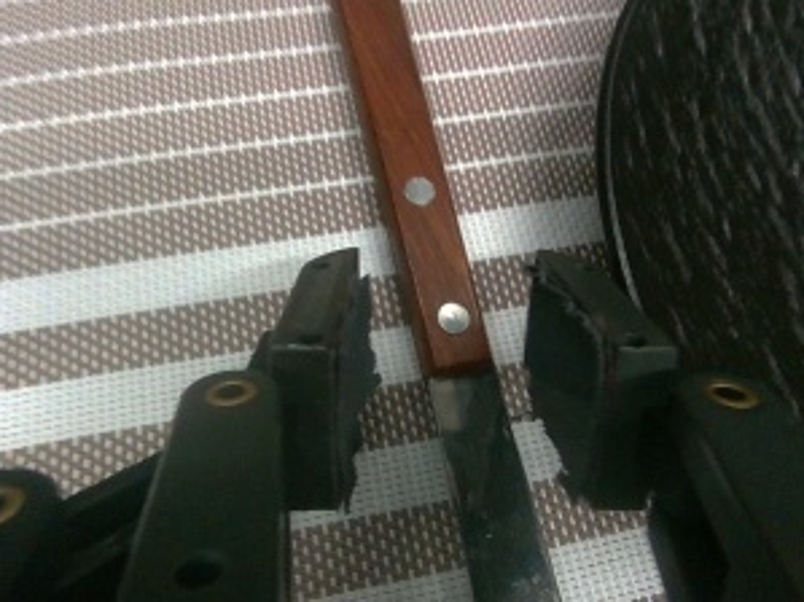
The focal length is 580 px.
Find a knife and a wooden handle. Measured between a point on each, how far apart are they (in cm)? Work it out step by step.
Knife: pixel (504, 552), depth ≈ 9.7 cm
Wooden handle: pixel (423, 224), depth ≈ 11.5 cm
Difference across the image ≈ 5.8 cm
Depth difference = 11.5 - 9.7 = 1.8 cm
Straight-line distance = √(difference across the image² + depth difference²) = √(5.8² + 1.8²) = 6.1 cm
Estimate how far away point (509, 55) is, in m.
0.145
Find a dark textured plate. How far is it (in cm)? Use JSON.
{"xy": [783, 103], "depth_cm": 12.7}
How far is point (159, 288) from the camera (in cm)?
11.7
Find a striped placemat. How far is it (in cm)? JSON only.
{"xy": [165, 170], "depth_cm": 12.7}
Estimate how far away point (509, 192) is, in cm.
13.0
